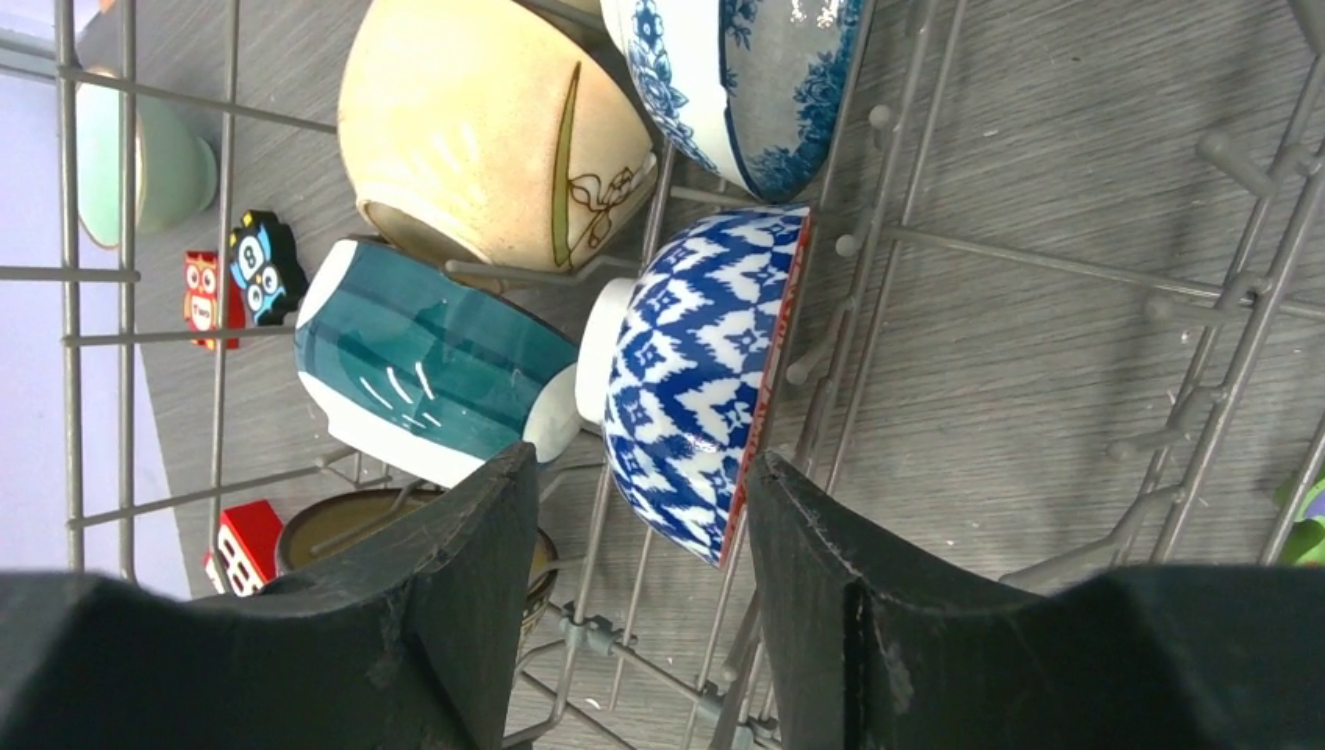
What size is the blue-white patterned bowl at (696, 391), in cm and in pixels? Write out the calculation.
Real size ≈ 8.5 cm
Edge pixels: (641, 516), (713, 216)
Size in pixels = √((713 − 641)² + (516 − 216)²) = 309 px
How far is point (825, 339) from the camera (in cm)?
26.4
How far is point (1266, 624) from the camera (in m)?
0.033
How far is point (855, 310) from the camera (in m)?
0.222
